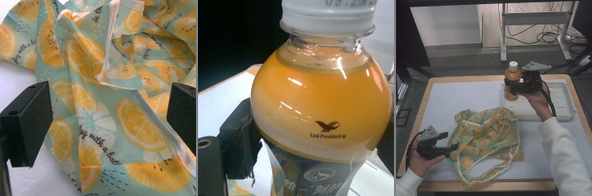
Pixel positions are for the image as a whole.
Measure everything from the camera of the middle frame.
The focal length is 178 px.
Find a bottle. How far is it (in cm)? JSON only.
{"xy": [320, 106], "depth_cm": 6.0}
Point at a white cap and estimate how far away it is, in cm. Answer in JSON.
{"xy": [329, 14], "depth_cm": 5.4}
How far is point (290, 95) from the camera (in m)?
0.063
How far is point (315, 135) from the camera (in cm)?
6.1
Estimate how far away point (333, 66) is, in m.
0.062
